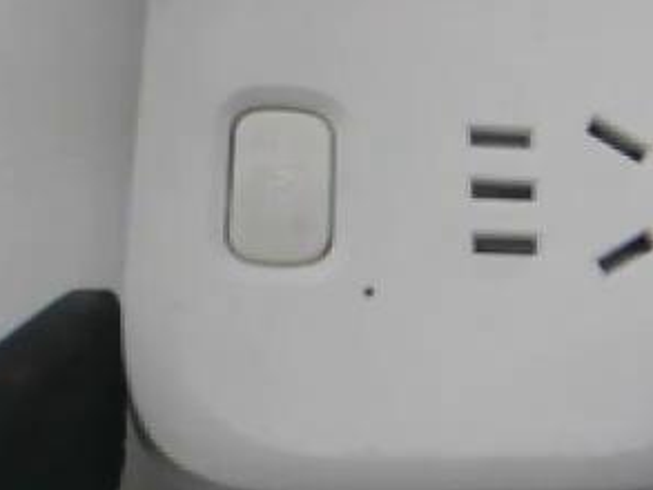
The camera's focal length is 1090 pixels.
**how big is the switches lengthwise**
I'd say 0.6 in.

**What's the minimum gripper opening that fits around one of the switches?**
Looks like 0.4 in.

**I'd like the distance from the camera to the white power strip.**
4.5 in.

